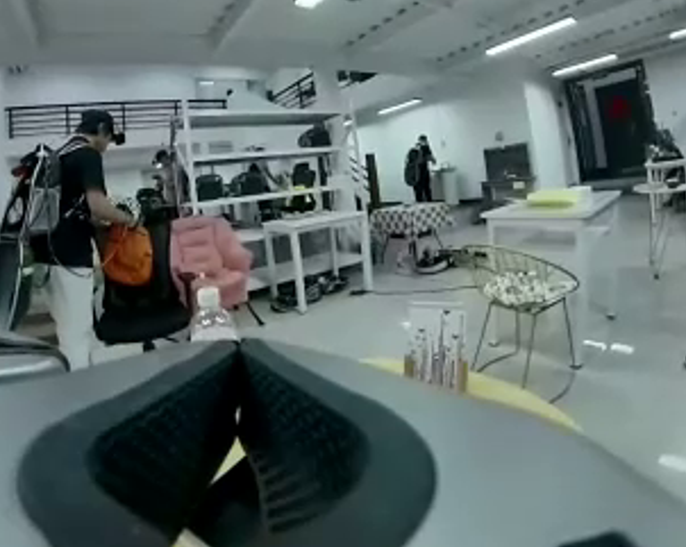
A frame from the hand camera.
Q: Give the depth of the point at 162,41 relative to the camera. Use metres.
A: 2.66 m.
Q: Can you tell if the point at 176,316 is more than 0.98 m away from the camera? Reply YES or NO.
A: YES.
Q: Figure out whether the point at 444,341 or the point at 355,219 is nearer the camera.
A: The point at 444,341.
Q: how much behind the point at 500,334 is the point at 484,110
Use metres.
A: 2.60 m.
Q: How far does the camera sit from the point at 480,5, in metres?
A: 3.20 m.
